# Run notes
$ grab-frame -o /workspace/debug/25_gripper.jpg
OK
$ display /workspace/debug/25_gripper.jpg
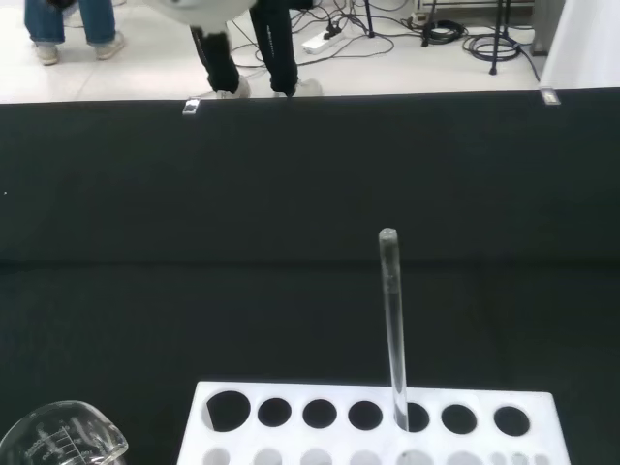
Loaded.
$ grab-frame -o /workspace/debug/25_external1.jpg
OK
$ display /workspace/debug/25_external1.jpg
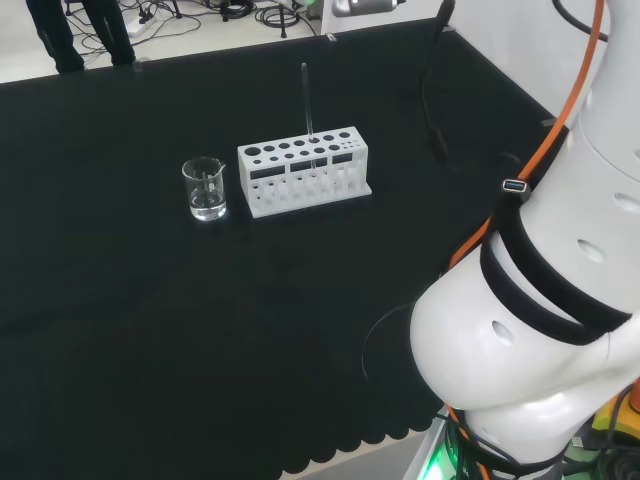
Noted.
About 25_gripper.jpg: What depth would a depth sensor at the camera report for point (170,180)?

about 71.1 cm

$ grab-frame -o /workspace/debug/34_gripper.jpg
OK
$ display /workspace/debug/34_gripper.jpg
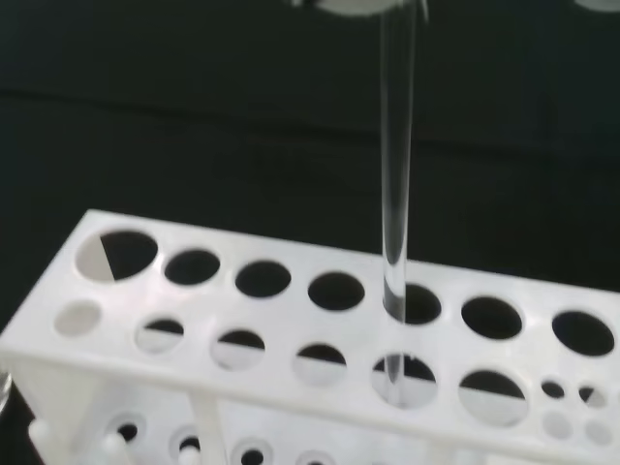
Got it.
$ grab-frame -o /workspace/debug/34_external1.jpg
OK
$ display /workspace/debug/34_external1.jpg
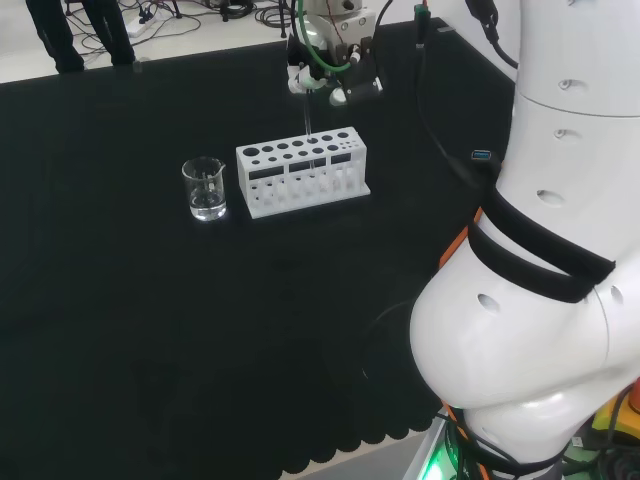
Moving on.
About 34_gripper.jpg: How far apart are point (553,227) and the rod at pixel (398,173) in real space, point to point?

about 23.6 cm

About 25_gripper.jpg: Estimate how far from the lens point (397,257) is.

about 26.6 cm

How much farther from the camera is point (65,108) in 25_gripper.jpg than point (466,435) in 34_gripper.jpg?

67.8 cm

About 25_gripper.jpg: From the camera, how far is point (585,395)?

about 46.6 cm

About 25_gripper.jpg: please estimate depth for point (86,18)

about 254.8 cm

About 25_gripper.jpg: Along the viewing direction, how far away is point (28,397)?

about 49.1 cm

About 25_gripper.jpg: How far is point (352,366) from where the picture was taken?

about 49.7 cm

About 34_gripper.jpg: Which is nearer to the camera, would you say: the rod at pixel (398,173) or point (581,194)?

the rod at pixel (398,173)

